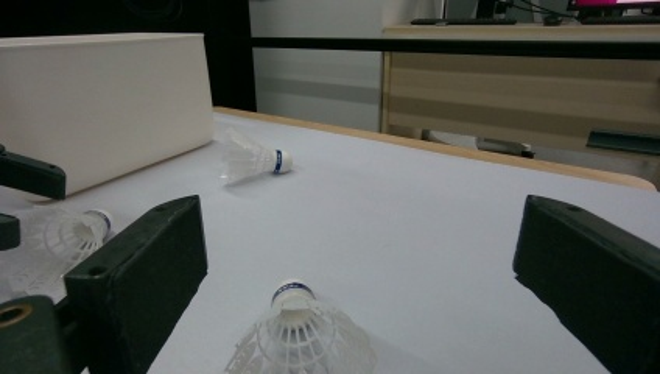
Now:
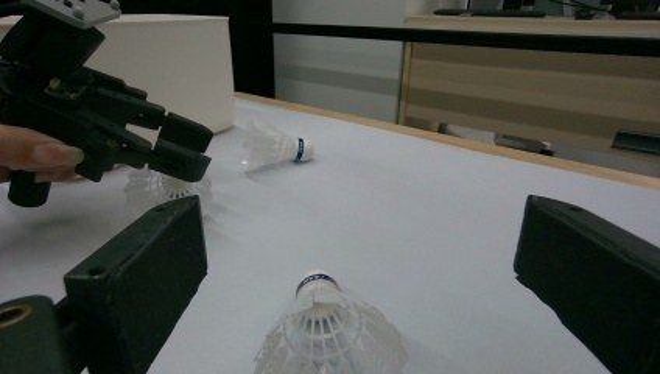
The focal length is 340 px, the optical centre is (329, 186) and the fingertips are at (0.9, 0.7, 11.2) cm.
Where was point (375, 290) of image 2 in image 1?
[353, 296]
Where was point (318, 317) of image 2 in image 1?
[294, 325]
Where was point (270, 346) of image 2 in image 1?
[243, 356]
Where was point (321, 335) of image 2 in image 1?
[297, 344]
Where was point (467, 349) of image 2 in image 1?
[446, 351]
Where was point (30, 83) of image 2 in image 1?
out of view
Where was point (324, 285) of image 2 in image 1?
[297, 294]
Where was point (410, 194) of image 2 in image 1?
[389, 200]
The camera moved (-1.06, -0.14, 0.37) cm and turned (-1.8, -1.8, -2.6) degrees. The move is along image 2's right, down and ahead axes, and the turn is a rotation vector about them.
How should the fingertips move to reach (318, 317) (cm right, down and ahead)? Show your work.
In image 1: (294, 325)
Lens distortion: small
With the camera's turn undone = (294, 325) rotated by (1.8, 1.8, 2.6) degrees = (299, 311)
Disparity in x = 299 - 318 = -19 px
Pixels from centre = 299 - 329 = -30 px
Depth = (focal length · move right - pixels from centre · move ahead) / disparity = (340 · (-1.06) - (-30) · 0.37) / (-19) = (-360.4 - (-11.1)) / (-19) = -349.3 / (-19) = 18.4 cm
Right of the camera = (x - centre x) · depth / focal length = (318 - 329) · 18.4 / 340 = -0.6 cm
Down from the camera = (y - centre y) · depth / focal length = (317 - 186) · 18.4 / 340 = 7.1 cm
Offset = (right, down, depth) - fingertips = (-0.6, 7.1, 18.4) - (0.9, 0.7, 11.2) = (-1.5, 6.4, 7.2) cm
Between the fingers? no
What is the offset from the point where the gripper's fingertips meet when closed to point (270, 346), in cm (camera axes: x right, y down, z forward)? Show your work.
In image 1: (243, 356)
Lens distortion: small
With the camera's turn undone = (243, 356) rotated by (1.8, 1.8, 2.6) degrees = (248, 338)
Disparity in x = 248 - 270 = -22 px
Pixels from centre = 248 - 329 = -81 px
Depth = (focal length · move right - pixels from centre · move ahead) / disparity = (340 · (-1.06) - (-81) · 0.37) / (-22) = (-360.4 - (-29.97)) / (-22) = -330.43 / (-22) = 15.0 cm
Right of the camera = (x - centre x) · depth / focal length = (270 - 329) · 15.0 / 340 = -2.6 cm
Down from the camera = (y - centre y) · depth / focal length = (346 - 186) · 15.0 / 340 = 7.1 cm
Offset = (right, down, depth) - fingertips = (-2.6, 7.1, 15.0) - (0.9, 0.7, 11.2) = (-3.5, 6.4, 3.8) cm
Between the fingers? no
